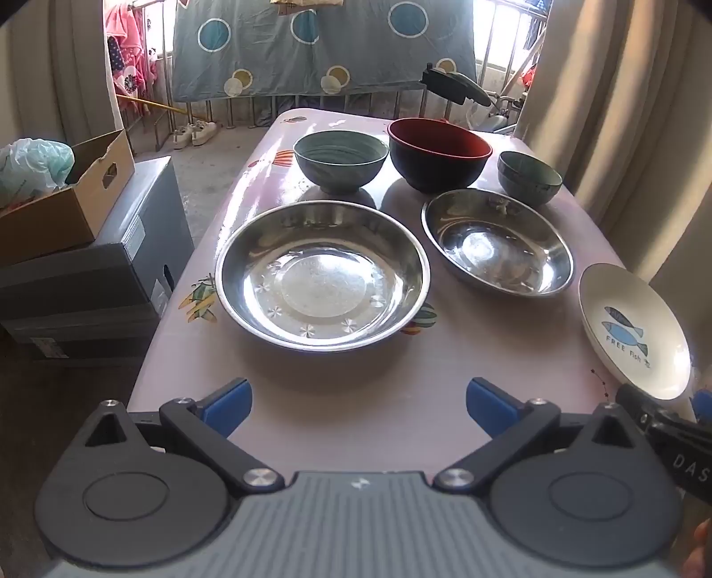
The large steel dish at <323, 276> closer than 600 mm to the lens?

Yes.

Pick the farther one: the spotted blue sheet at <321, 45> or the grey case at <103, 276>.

The spotted blue sheet is further.

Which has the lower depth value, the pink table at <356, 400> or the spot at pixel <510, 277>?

Looks like the pink table at <356, 400>.

